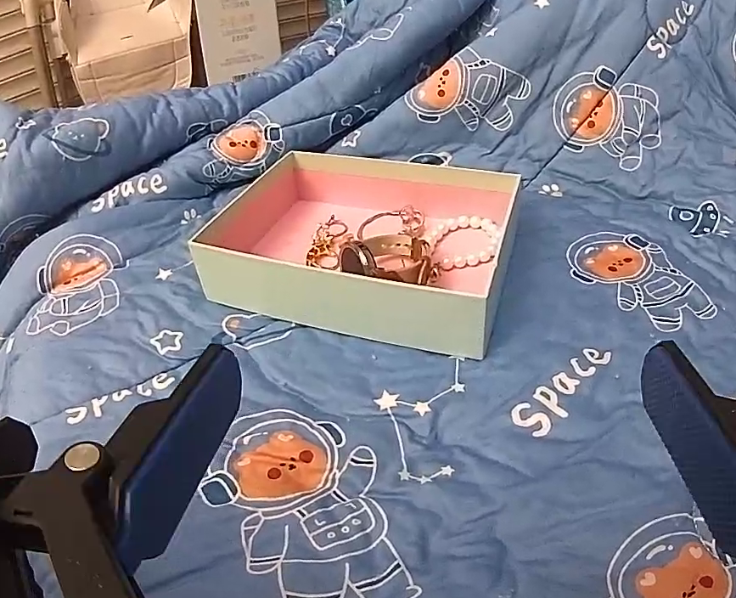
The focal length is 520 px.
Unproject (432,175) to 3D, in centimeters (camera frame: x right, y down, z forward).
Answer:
(5.0, -9.7, 39.9)

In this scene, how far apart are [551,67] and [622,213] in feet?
0.492

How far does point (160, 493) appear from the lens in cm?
8.1

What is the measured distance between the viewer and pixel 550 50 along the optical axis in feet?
1.337

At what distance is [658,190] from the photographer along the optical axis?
1.329ft

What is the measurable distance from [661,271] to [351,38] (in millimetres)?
432

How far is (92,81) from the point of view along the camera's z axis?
1089mm

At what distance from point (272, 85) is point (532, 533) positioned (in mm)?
468

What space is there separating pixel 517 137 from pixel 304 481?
1.171 feet

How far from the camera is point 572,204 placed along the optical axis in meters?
0.417

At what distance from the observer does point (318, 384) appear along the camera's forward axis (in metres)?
0.294

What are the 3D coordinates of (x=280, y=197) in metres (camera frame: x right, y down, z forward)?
(-0.075, -0.084, 0.434)

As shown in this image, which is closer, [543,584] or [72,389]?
[543,584]

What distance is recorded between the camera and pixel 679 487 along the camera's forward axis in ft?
0.690

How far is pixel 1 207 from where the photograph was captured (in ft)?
1.201

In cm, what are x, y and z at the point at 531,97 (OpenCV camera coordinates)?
(14.7, -18.1, 43.0)

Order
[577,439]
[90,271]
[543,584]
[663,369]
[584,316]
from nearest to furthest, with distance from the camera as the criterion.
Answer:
1. [663,369]
2. [543,584]
3. [577,439]
4. [584,316]
5. [90,271]

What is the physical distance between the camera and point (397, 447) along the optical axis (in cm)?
25.8

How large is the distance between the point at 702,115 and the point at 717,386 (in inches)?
11.36

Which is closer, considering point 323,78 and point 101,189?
point 101,189

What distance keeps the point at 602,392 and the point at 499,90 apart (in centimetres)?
29.5

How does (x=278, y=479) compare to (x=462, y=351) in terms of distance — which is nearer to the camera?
(x=278, y=479)

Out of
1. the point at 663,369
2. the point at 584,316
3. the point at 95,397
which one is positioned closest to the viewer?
the point at 663,369
